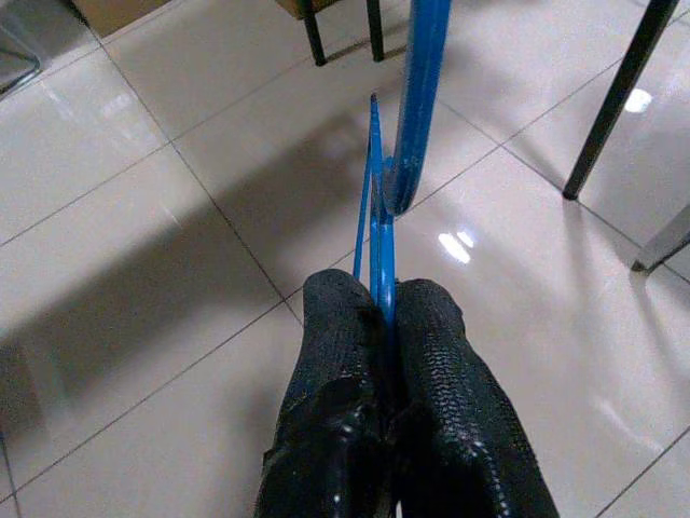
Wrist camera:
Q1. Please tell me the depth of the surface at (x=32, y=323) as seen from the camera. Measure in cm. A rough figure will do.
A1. 90 cm

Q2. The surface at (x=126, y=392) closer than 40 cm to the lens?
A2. No

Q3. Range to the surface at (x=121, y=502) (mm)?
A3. 728 mm

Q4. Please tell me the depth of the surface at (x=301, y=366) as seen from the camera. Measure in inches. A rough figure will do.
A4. 3 in

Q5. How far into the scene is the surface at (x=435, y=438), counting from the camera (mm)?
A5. 57 mm

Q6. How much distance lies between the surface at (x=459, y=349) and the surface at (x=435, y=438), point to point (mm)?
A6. 16 mm

